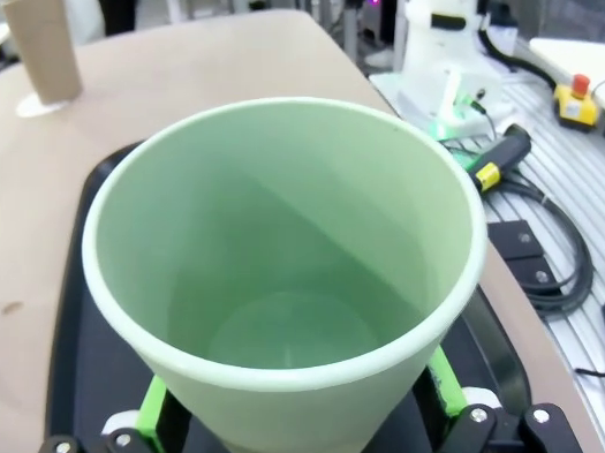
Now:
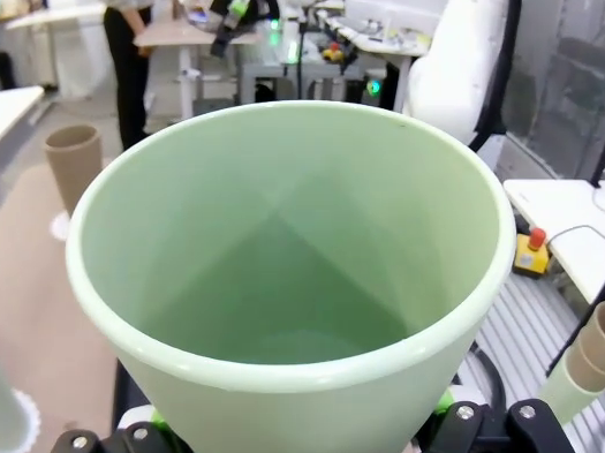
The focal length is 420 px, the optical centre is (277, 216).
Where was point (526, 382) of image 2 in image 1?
out of view
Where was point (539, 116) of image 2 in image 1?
[547, 20]
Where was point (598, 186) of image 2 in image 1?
out of view
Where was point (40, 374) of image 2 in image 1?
out of view
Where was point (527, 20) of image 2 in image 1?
out of view
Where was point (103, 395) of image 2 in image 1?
[57, 262]
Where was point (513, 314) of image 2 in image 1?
[572, 165]
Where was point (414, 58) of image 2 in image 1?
out of view
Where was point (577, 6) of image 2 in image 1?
out of view
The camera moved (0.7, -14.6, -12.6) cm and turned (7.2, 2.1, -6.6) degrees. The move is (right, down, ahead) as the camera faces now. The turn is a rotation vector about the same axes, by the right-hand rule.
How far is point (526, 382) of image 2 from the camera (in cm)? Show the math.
Same point in image 1: out of view, so can't triangulate
Depth ≈ 59.2 cm
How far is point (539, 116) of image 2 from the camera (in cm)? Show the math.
Same point in image 1: (547, 20)
Lens distortion: too large to triangulate
Depth ≈ 294.2 cm
